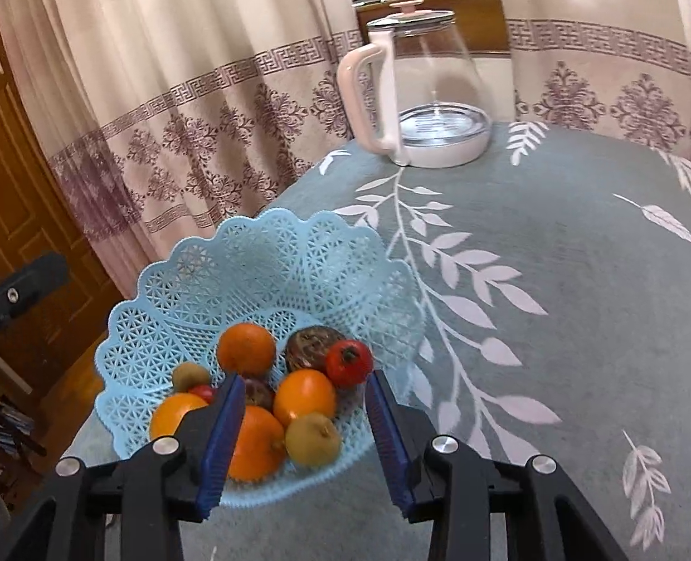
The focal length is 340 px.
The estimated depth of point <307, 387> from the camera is 18 centimeters.
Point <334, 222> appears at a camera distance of 25 centimeters.
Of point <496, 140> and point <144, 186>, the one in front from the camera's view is point <496, 140>.
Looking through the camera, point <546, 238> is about 26 centimeters away.
